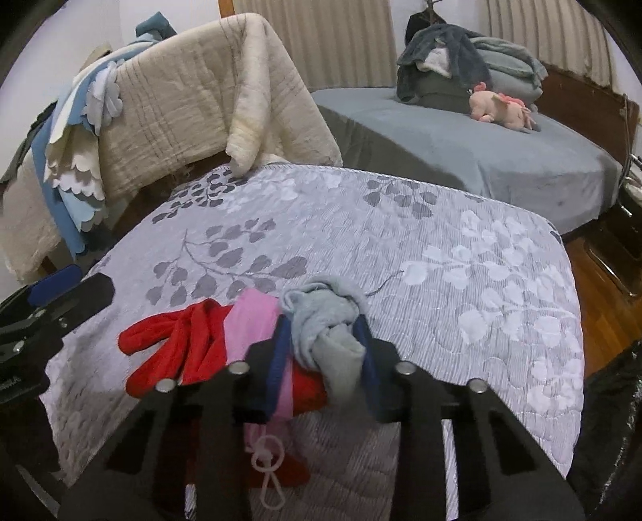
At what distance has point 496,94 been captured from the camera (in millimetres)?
645

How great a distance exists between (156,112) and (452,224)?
49.0 cm

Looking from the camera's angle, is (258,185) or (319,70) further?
(319,70)

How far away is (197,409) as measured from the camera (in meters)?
0.064

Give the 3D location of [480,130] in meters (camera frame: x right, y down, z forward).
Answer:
(0.528, -0.439, 0.604)

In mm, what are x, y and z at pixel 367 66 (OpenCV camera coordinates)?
(447, -1912, 1808)

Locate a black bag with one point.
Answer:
[614,420]

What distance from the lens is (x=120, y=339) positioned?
0.500 feet

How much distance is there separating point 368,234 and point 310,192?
4.16 inches

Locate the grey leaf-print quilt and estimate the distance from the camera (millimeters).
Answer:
(400, 224), 224 millimeters

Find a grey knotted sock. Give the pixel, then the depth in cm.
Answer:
[329, 320], 11.3 cm

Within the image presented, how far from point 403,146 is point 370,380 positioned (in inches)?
25.20

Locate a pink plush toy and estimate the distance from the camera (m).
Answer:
(502,106), 0.642 m

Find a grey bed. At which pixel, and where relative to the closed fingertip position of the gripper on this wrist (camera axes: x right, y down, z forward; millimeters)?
(482, 153), offset (366, -287, 307)

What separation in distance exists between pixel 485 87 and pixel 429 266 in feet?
3.691

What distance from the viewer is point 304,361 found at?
11.2cm

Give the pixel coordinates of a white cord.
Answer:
(268, 478)

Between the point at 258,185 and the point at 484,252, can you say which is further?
the point at 258,185

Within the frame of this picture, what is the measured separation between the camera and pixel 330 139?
48.7cm

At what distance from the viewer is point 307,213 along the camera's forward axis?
25.8cm

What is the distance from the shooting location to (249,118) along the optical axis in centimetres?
30.2

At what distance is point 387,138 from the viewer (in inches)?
25.28

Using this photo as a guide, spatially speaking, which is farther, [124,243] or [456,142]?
[456,142]
